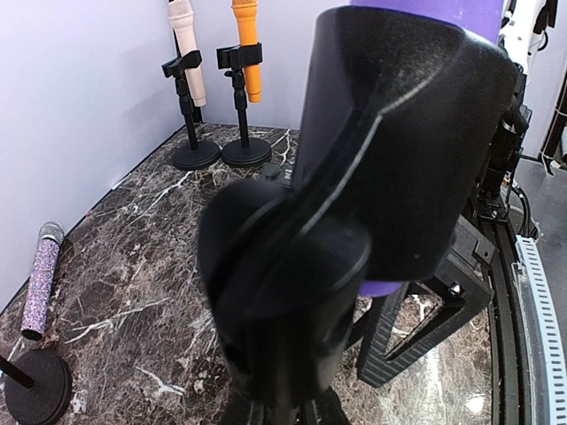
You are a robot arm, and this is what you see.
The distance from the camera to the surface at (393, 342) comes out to 12.4 inches.
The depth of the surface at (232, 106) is 32.9 inches.
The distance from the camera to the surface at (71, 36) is 16.4 inches.
